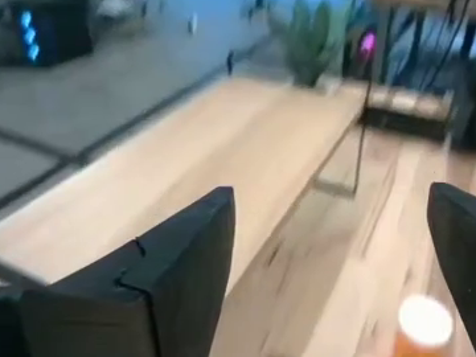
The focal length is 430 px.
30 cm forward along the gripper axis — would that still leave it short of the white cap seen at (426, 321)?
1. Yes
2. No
2.

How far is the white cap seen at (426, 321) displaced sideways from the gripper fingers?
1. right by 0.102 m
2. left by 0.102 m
1.

